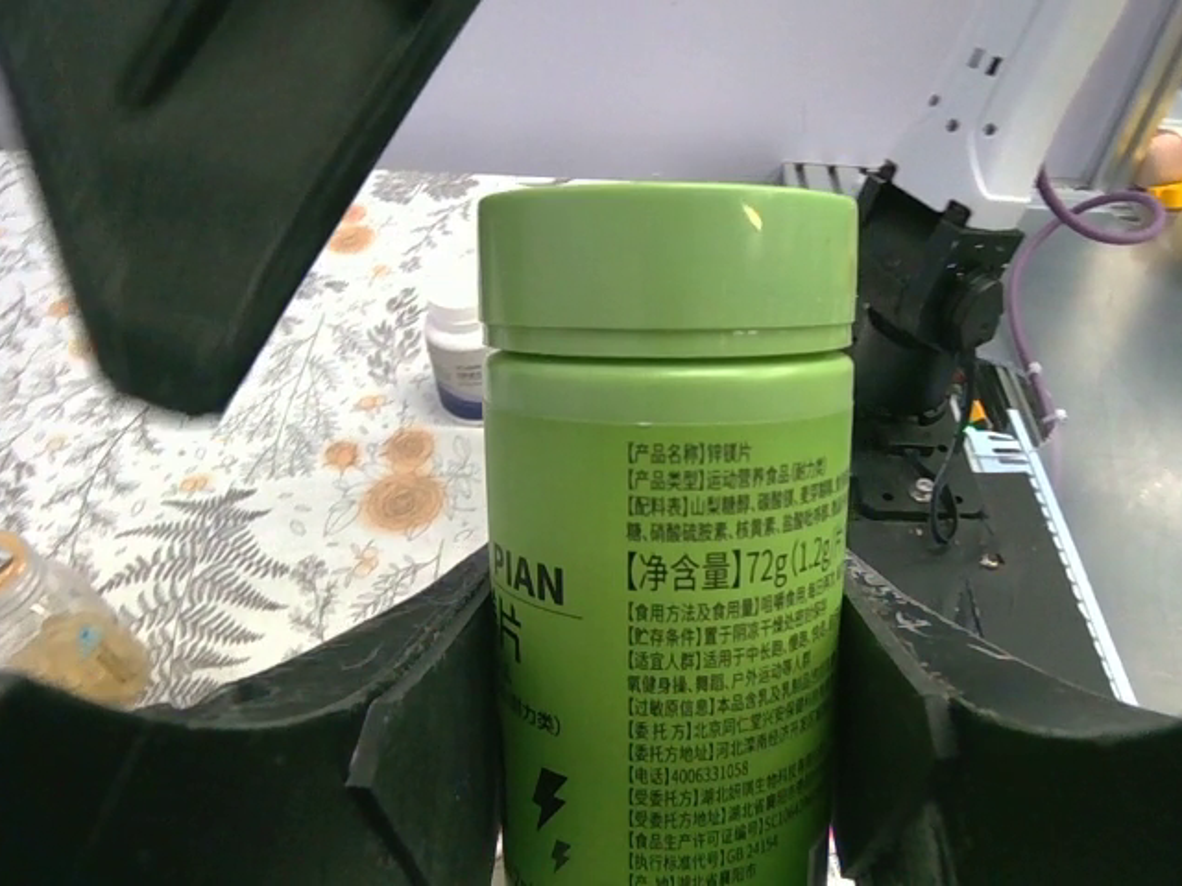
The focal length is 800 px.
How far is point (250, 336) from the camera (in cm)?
9.4
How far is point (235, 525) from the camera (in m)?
0.430
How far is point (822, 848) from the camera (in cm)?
11.1
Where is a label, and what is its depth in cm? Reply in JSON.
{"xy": [665, 526], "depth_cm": 8.8}
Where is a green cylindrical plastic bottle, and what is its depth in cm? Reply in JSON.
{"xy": [665, 287], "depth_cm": 8.2}
